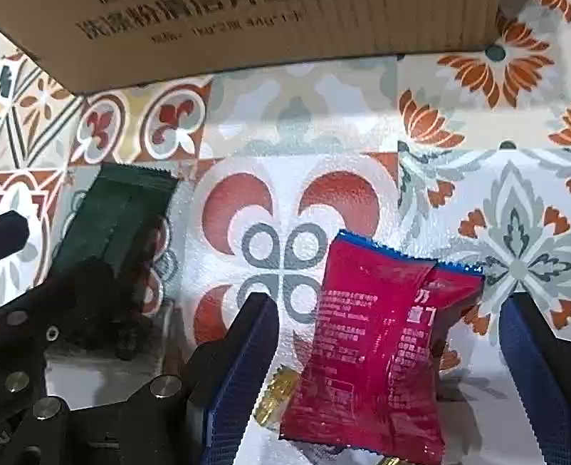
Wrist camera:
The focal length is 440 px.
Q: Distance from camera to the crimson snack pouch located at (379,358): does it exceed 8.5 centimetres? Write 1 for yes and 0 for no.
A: 1
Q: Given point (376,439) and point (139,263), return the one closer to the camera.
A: Point (376,439).
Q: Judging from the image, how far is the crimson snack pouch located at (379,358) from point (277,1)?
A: 13.3 centimetres.
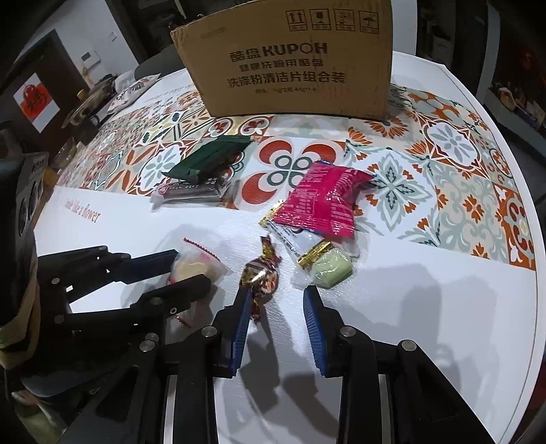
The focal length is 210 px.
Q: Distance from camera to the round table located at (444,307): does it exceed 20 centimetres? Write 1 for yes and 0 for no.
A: 0
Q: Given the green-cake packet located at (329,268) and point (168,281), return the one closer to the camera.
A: The green-cake packet located at (329,268).
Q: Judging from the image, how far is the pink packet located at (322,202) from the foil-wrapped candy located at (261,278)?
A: 6.5 centimetres.
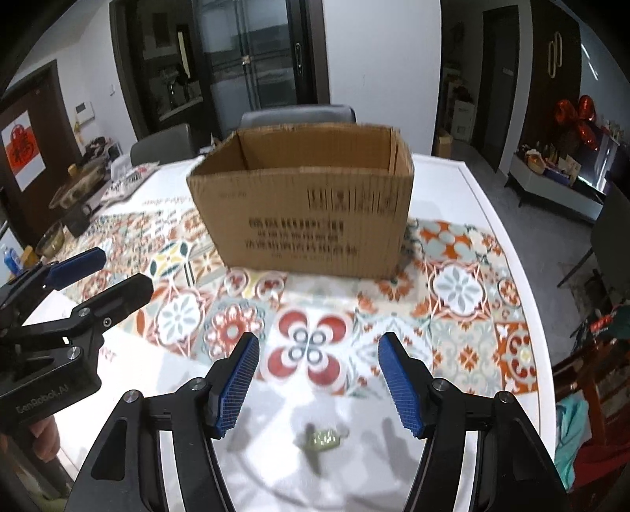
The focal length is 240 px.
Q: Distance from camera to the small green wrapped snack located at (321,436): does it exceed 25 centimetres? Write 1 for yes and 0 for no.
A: 0
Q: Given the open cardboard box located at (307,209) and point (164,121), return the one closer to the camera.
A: The open cardboard box located at (307,209).
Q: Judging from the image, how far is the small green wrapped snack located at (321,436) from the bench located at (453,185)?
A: 52.5 centimetres.
